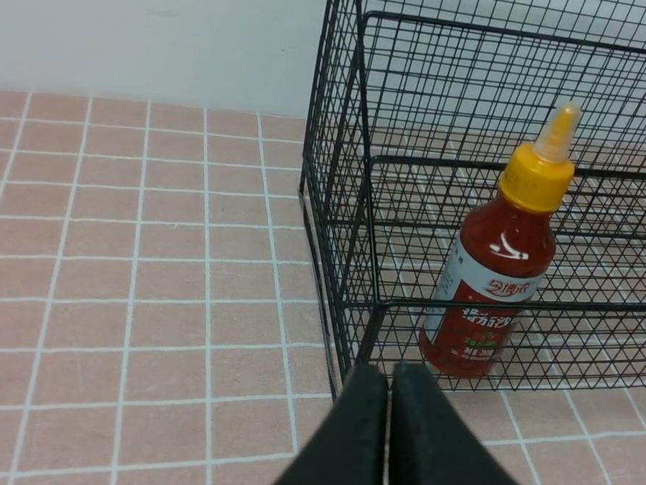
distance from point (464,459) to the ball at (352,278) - Not in the image
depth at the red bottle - 12.8 in
